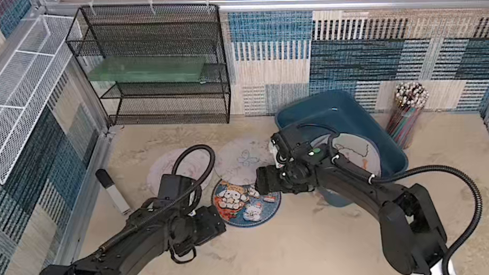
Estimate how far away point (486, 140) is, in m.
1.18
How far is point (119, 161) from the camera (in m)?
1.14
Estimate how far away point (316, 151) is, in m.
0.81
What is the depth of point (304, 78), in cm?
117.1
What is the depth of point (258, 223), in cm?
101.0
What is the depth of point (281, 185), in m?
0.95
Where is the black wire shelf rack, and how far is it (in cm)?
(151, 67), 102.7 cm
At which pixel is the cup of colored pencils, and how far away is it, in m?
(411, 96), 1.027 m
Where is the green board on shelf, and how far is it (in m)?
(114, 69), 1.002 m
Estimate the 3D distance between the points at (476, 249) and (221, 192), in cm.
64.2
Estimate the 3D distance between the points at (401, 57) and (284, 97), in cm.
35.3
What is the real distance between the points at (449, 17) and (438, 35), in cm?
5.9
